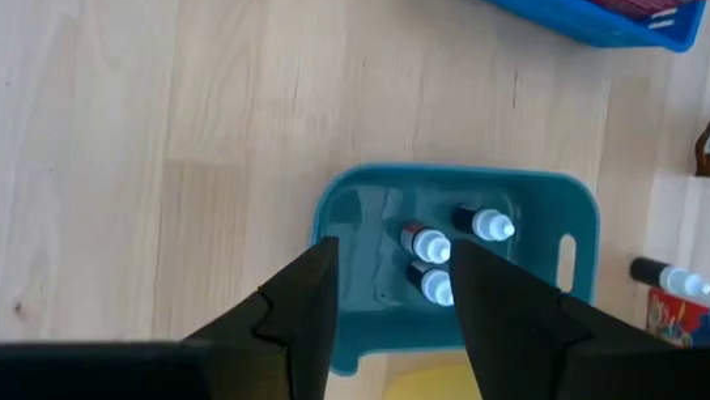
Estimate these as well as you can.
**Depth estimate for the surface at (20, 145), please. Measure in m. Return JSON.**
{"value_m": 0.216}

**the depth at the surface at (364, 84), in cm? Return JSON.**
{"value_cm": 25.1}

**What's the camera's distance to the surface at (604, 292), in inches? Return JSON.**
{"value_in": 12.0}

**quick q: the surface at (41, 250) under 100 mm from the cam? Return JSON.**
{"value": false}

